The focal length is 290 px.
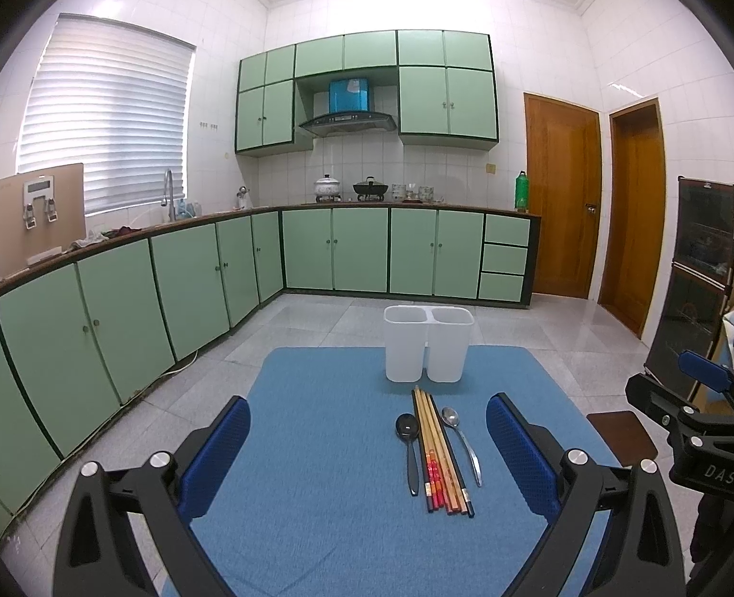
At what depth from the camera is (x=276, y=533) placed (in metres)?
0.22

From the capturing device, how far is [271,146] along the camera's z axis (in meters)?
2.27

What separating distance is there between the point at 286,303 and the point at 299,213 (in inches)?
29.42

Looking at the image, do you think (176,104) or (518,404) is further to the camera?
(176,104)

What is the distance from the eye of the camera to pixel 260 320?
201.2cm

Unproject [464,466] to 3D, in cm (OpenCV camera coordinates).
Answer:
(12.5, 21.4, 31.6)

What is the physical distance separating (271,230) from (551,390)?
2.23 meters

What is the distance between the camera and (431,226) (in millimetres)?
2119

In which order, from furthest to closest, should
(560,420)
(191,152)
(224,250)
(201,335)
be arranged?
1. (191,152)
2. (224,250)
3. (201,335)
4. (560,420)

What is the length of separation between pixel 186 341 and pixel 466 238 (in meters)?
1.99

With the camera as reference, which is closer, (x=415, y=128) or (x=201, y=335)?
(x=201, y=335)

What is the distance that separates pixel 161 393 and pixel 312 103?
8.920ft

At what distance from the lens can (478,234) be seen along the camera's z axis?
205.2cm

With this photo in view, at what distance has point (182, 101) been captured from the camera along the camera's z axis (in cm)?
153.7

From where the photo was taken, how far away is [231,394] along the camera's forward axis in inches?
47.18

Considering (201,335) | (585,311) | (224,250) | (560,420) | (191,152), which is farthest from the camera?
(585,311)

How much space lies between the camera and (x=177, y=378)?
1.28 metres

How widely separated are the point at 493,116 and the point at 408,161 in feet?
2.99

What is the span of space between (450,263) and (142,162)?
2381mm

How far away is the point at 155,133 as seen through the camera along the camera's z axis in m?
1.41

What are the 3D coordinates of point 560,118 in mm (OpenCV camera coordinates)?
(1848, -1760, 1950)

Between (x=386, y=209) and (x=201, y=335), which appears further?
(x=386, y=209)

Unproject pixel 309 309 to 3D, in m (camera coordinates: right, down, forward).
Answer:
(-0.442, 0.080, 2.206)
